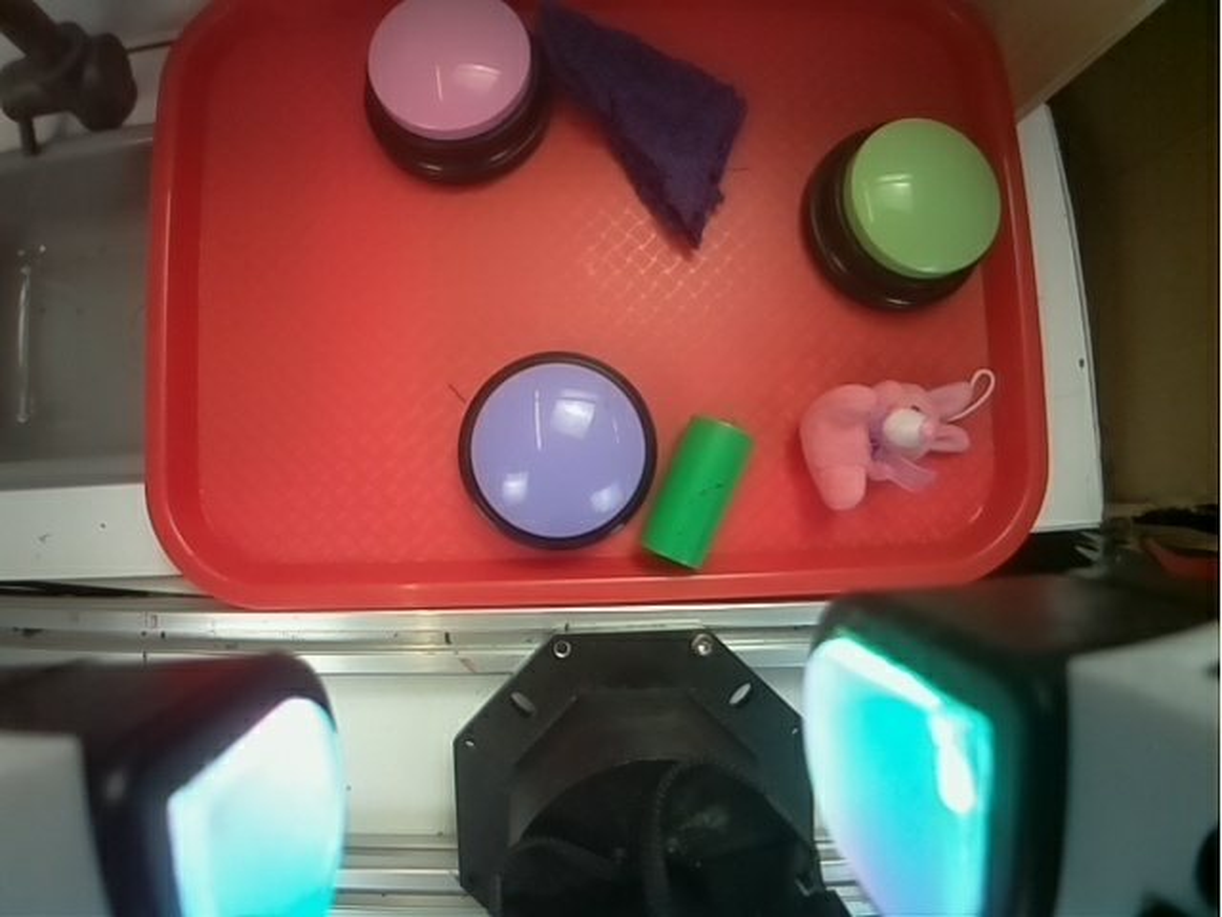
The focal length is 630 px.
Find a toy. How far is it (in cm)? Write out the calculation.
Position in the image: (863, 430)
Opposite edges: (895, 383), (905, 488)
Span in pixels = √((905 − 895)² + (488 − 383)²) = 105 px
Physical span ≈ 4.5 cm
Distance from the camera = focal length × physical span / span in pixels = 630 × 4.5 / 105 = 27.0 cm
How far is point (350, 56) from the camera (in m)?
0.293
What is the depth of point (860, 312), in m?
0.296
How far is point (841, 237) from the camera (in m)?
0.275
